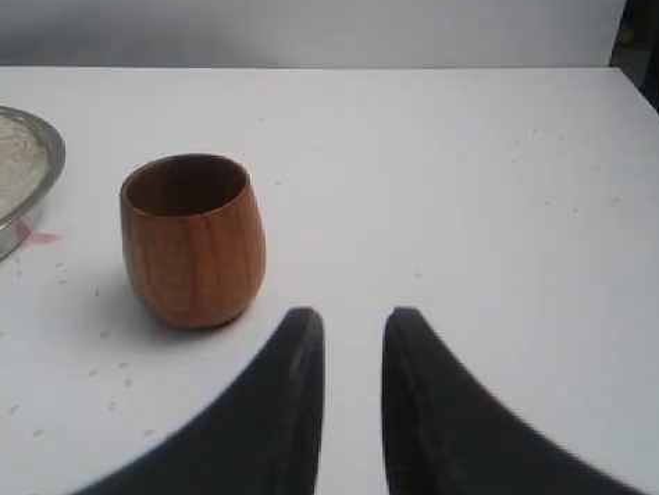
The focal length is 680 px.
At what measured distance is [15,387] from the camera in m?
0.36

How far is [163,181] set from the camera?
1.259 feet

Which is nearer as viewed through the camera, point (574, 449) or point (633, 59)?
point (574, 449)

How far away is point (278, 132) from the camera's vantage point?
1.905ft

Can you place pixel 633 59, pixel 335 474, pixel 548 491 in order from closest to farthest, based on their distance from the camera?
1. pixel 548 491
2. pixel 335 474
3. pixel 633 59

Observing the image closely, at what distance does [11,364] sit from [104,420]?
0.07m

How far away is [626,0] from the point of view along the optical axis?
651 mm

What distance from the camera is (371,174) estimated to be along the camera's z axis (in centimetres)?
52.5

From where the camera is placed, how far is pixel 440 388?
0.09m

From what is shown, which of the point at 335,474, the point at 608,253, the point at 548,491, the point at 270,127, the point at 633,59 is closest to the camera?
the point at 548,491

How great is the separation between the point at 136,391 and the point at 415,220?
8.51 inches

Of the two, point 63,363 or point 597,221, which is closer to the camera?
point 63,363

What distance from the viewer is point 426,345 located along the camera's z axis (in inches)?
4.13

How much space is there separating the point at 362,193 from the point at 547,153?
0.539 ft

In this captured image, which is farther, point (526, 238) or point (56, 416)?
point (526, 238)

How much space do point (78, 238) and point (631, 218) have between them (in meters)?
0.38

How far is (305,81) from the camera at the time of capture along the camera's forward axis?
26.42 inches

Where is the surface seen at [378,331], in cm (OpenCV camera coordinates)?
(2.8, 4.7, 38.5)

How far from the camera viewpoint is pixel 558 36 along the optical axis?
674 mm

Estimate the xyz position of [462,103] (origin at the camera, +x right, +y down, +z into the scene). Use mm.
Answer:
(124, -134, 628)

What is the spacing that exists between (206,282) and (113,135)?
271mm

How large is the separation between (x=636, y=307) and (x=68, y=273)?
33.9cm

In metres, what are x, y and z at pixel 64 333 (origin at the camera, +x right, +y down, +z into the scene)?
(-0.146, 0.047, 0.387)
